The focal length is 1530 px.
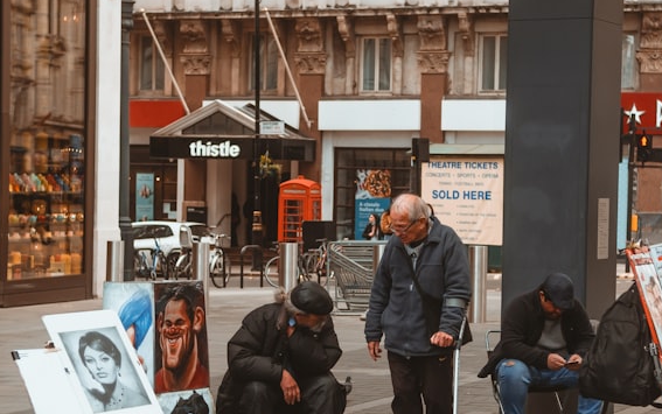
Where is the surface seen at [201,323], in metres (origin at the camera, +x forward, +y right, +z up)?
(8.66, -0.73, -0.66)

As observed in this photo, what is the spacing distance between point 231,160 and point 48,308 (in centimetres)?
2008

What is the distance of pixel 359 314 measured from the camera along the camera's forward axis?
21924mm

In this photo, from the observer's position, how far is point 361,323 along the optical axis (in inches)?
833

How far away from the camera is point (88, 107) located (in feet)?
78.9

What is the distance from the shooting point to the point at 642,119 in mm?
40478

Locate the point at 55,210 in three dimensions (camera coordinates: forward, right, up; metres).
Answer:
(23.28, -4.15, -0.06)

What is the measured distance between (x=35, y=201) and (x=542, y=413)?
526 inches

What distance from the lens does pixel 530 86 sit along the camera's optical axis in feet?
36.5

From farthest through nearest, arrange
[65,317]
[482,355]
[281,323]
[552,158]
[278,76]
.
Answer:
[278,76] > [482,355] > [552,158] > [281,323] > [65,317]

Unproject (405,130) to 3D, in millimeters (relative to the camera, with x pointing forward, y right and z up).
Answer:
(41881, 2039, 2100)

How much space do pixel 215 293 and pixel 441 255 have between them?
695 inches

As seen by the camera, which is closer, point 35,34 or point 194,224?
point 35,34

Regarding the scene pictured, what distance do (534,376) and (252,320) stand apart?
1983 mm

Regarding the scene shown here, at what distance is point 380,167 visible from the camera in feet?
140

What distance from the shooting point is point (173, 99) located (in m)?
44.4

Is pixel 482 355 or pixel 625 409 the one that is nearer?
pixel 625 409

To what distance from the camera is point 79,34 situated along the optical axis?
78.8 feet

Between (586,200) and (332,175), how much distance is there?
32302 mm

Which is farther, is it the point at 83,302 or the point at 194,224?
the point at 194,224

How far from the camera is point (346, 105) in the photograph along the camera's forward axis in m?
42.5

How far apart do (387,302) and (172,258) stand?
20.3 meters

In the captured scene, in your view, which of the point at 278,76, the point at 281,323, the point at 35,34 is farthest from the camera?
the point at 278,76
